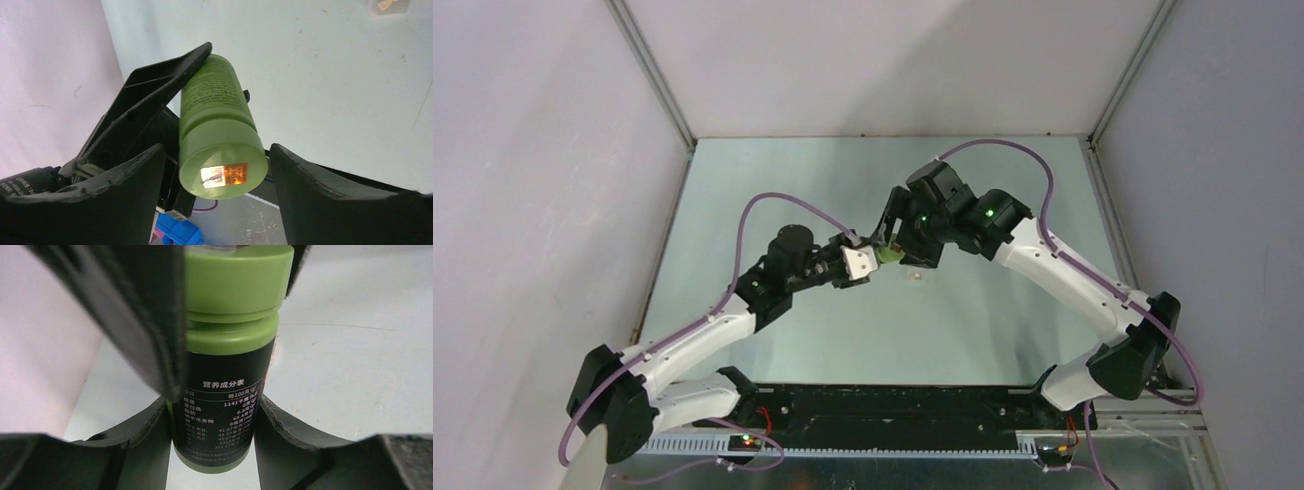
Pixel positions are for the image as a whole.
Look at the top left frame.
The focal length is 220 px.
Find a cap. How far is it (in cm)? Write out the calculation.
Position in the image: (245, 153)
Endpoints: (179, 159), (266, 159)
Size in pixels = 266 - 179 = 87 px
Actual size ~ 4.6 cm
Depth = focal length * actual size / size in pixels = 220 * 4.6 / 87 = 11.6 cm
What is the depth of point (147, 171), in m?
0.113
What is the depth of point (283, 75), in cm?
35.6
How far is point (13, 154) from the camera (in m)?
0.519
